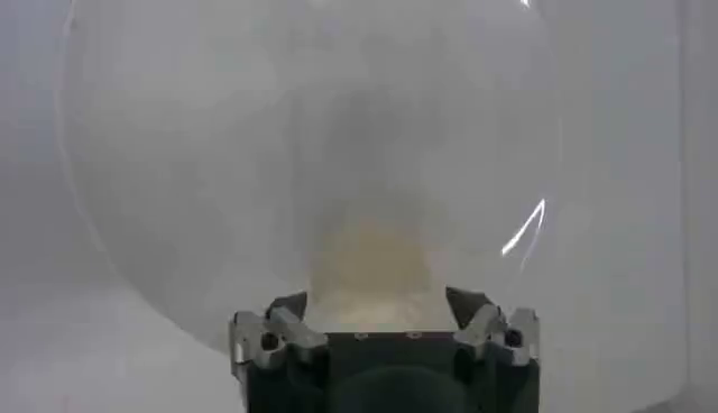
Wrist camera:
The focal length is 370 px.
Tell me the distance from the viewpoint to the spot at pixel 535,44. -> Roughly 0.265m.
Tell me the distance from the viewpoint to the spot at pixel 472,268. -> Roughly 0.273m.
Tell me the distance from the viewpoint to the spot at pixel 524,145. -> Roughly 0.276m.
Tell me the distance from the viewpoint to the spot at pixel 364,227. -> Roughly 0.251m.
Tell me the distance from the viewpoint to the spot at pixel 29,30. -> Roughly 0.201m.
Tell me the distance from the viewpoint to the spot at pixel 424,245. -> Roughly 0.262m.
